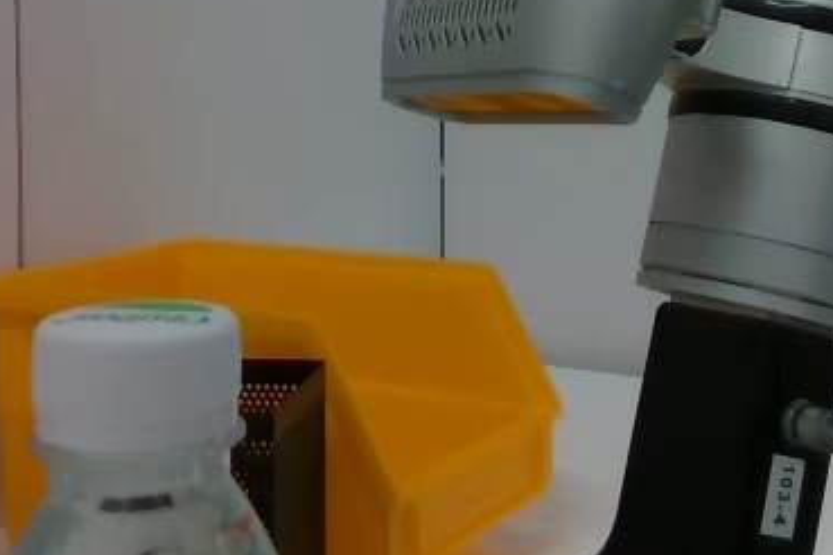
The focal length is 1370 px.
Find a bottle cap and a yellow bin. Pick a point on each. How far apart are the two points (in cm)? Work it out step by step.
Bottle cap: pixel (134, 375), depth ≈ 20.1 cm
Yellow bin: pixel (443, 409), depth ≈ 61.7 cm
Gap across the image ≈ 11.5 cm
Depth gap = 61.7 - 20.1 = 41.6 cm
Straight-line distance = √(gap across the image² + depth gap²) = √(11.5² + 41.6²) = 43.2 cm
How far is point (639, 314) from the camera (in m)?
0.931
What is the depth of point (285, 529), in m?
0.428
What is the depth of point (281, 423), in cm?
42.4
